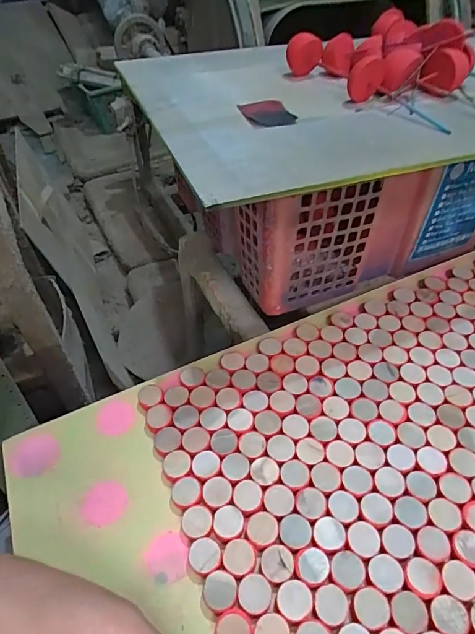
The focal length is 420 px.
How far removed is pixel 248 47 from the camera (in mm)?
592

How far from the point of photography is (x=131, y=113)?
1314mm

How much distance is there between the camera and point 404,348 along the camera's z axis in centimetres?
39.2

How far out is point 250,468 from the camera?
0.321 m

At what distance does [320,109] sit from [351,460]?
12.07 inches

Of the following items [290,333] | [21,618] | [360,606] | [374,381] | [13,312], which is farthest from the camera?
[13,312]

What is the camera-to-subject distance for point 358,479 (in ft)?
1.023

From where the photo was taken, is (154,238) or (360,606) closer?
(360,606)

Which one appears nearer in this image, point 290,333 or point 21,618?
point 21,618

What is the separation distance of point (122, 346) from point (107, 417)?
82.7cm

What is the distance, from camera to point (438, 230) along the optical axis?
44.6cm

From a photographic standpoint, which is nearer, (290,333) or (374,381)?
(374,381)

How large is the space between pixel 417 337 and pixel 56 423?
33.7 cm

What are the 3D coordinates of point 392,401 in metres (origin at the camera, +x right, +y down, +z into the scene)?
(0.130, 0.071, 0.355)

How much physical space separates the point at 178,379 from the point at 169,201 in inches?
48.74

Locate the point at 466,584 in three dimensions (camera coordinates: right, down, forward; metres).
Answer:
(0.143, 0.167, 0.265)

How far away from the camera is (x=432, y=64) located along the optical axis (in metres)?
0.401

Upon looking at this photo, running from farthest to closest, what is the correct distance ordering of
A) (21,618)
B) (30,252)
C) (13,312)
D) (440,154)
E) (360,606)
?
(30,252), (13,312), (440,154), (360,606), (21,618)

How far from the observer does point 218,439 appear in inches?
13.29

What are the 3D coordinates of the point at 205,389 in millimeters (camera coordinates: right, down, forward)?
(-28, 64, 369)

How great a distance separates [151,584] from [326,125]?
373 mm

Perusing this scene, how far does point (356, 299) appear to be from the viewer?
45.2cm

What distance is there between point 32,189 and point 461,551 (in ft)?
3.486
